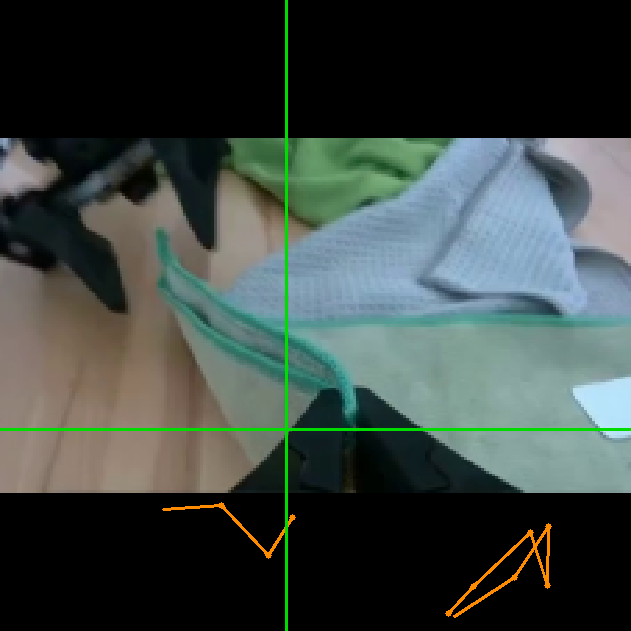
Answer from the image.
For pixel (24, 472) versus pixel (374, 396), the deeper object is pixel (24, 472).
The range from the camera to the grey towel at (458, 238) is 335 mm.
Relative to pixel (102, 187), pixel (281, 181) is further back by 97 mm.
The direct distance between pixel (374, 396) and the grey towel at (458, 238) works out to 265 mm.
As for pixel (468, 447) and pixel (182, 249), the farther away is pixel (182, 249).
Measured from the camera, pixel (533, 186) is 370 mm away.
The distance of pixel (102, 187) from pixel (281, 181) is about 143 mm.
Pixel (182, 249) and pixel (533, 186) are 292 mm apart.
